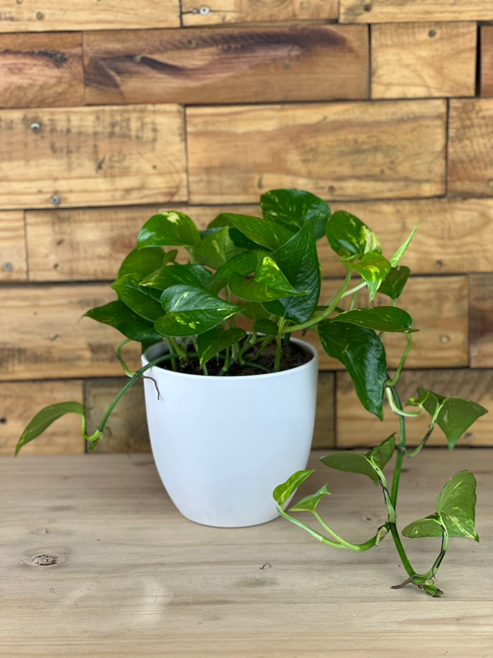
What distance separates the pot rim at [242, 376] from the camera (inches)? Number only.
33.5
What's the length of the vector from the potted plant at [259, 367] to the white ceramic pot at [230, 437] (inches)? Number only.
2.9
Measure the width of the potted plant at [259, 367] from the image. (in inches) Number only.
12.9
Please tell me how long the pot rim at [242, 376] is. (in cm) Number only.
15.5
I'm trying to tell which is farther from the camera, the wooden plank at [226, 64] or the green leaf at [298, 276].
wooden plank
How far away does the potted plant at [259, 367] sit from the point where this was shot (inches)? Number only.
35.4
